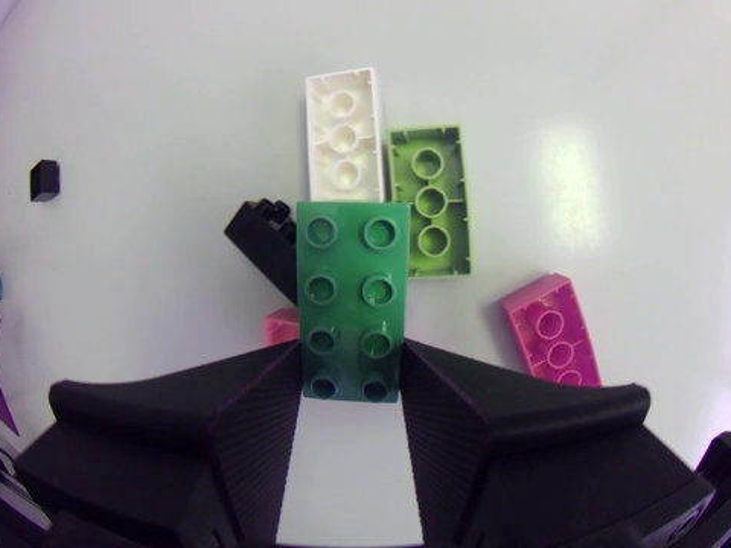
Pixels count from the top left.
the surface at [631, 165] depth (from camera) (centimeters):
13.1
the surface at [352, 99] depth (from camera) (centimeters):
13.5
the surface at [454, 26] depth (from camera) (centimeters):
13.9
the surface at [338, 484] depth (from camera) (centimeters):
19.2
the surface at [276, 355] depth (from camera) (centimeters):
8.7
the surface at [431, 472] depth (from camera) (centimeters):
7.4
